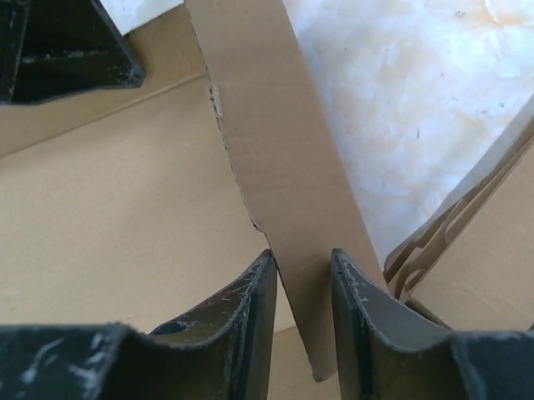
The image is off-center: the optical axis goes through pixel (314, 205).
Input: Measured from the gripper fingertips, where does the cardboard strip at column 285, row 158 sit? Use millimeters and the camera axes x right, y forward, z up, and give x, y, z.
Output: [-8, 4, 40]
